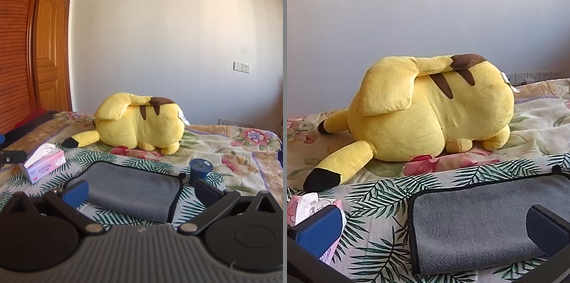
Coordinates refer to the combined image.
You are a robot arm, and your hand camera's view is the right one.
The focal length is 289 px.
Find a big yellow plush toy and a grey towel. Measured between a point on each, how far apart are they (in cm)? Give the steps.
Big yellow plush toy: pixel (430, 112), depth ≈ 59.9 cm
Grey towel: pixel (495, 221), depth ≈ 40.2 cm
Gap across the image ≈ 20.2 cm
Depth gap = 59.9 − 40.2 = 19.7 cm
Distance = √(gap across the image² + depth gap²) = √(20.2² + 19.7²) = 28.2 cm
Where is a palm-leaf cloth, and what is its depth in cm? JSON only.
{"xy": [376, 202], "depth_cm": 47.3}
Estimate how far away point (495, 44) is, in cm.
155.3
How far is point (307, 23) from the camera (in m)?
1.353
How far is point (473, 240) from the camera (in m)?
0.367
